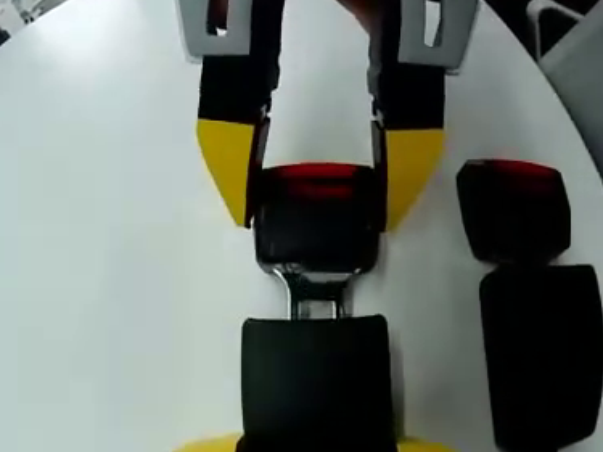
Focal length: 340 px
Depth estimate for pixel (73, 150), please. [cm]
21.1
How much more depth does pixel (164, 201) have than pixel (280, 275) in cm?
4.0
Which lies at a shorter distance from the camera: pixel (494, 23) or pixel (436, 314)?
pixel (436, 314)
Tell me how far it is between pixel (280, 275) and pixel (73, 150). [cm]
19.8
Could you check which is nearer to the camera, pixel (139, 359) or pixel (304, 148)?
pixel (139, 359)
